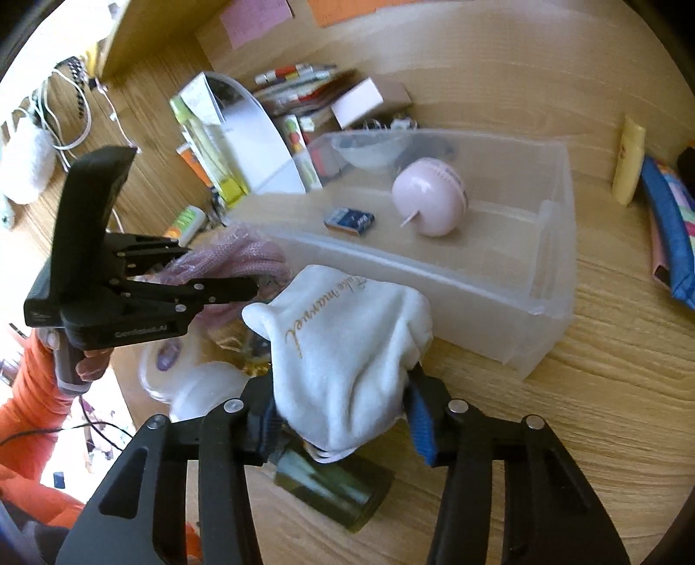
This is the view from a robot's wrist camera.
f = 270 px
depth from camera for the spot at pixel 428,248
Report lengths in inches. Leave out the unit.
8.6
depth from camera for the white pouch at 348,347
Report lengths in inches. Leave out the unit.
3.7
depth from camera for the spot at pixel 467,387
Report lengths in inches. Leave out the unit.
5.7
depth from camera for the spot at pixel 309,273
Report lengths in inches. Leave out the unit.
4.8
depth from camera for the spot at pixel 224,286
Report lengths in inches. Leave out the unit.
6.9
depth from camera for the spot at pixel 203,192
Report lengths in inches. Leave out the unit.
17.3
